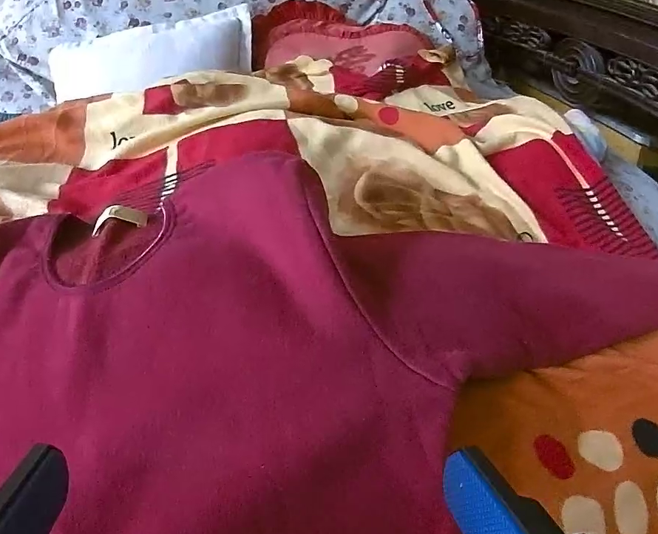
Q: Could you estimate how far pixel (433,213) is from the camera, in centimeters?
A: It's 41.5 cm away.
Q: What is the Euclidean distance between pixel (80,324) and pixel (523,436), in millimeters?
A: It comes to 259 mm.
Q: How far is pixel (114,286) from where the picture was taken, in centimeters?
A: Somewhere near 25.0 cm.
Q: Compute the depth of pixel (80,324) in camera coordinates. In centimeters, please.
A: Close to 22.9 cm.
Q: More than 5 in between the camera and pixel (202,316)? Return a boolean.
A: True
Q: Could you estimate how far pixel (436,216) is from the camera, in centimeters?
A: Depth: 41.4 cm.
